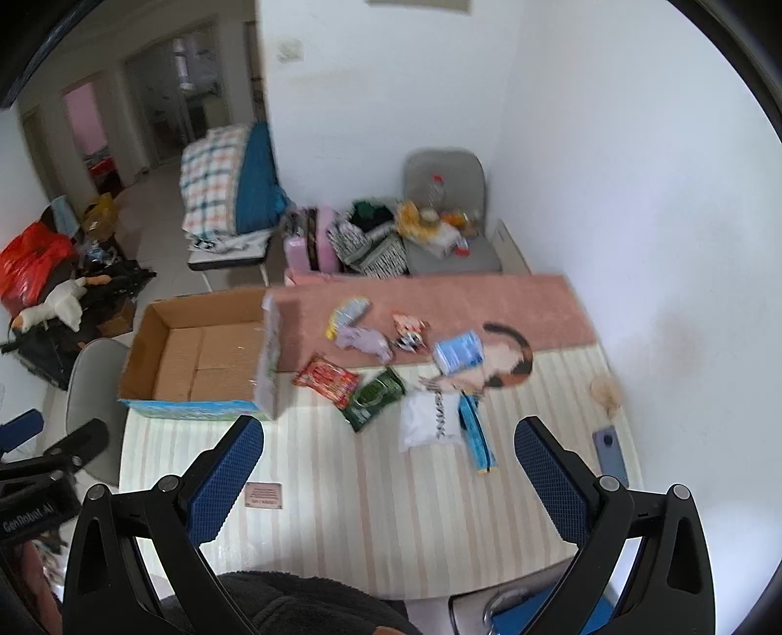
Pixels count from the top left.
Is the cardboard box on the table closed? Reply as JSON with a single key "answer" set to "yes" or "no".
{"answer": "no"}
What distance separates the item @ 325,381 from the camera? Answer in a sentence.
It's about 54.5 centimeters away.
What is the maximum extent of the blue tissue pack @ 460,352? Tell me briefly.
9.6 centimeters or so.
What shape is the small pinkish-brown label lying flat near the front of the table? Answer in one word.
Rectangular
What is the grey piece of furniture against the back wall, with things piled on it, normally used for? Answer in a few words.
Sitting on
